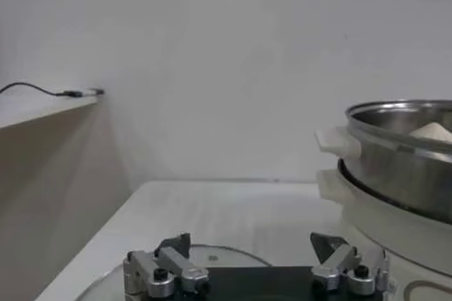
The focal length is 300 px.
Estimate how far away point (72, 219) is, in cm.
82.4
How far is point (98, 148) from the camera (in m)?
0.746
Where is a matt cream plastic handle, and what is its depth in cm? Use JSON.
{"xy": [338, 143], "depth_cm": 34.7}
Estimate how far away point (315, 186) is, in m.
0.702
